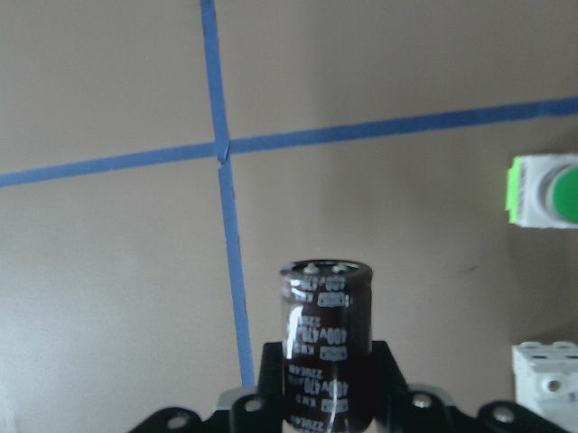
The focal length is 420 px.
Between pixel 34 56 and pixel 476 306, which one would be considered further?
pixel 34 56

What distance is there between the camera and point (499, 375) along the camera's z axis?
10.14 inches

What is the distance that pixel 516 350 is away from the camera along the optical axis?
9.84 inches

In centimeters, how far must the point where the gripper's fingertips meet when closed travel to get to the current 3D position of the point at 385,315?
11.9

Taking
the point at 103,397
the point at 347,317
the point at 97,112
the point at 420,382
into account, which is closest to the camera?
the point at 347,317

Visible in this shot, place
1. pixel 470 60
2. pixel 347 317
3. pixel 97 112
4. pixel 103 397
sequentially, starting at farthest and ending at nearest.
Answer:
pixel 103 397, pixel 97 112, pixel 470 60, pixel 347 317

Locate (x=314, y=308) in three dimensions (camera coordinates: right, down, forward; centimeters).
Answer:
(0.6, 2.7, 12.2)

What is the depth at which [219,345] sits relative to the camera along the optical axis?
29.6cm

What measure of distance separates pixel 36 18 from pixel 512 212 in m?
0.345

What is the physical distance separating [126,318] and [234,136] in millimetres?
158

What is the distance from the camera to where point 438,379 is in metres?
0.266

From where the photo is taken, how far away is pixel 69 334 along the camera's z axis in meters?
0.323

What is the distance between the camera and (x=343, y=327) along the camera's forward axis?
0.122 metres

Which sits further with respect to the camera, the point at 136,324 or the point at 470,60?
the point at 136,324

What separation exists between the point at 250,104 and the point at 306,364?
0.631ft

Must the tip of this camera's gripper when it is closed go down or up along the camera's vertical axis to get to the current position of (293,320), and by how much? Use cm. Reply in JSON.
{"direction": "up", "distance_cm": 2.7}

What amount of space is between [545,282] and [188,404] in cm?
25.4

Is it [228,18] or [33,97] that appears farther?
[33,97]

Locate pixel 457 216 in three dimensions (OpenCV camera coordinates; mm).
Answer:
(100, 1, 253)

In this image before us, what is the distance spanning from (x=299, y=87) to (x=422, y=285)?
147mm

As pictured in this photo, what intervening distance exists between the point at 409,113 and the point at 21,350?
1.134ft

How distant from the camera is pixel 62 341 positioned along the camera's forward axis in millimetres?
325

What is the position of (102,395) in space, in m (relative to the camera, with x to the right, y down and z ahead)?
(-0.147, 0.139, 0.322)

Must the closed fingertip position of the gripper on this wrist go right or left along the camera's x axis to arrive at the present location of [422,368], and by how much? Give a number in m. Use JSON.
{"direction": "right", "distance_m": 0.071}

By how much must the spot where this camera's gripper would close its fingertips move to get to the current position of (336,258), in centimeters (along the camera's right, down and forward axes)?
(1.6, -3.1, 11.1)

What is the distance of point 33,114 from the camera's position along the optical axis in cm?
30.8

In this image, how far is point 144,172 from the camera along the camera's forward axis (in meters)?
0.294
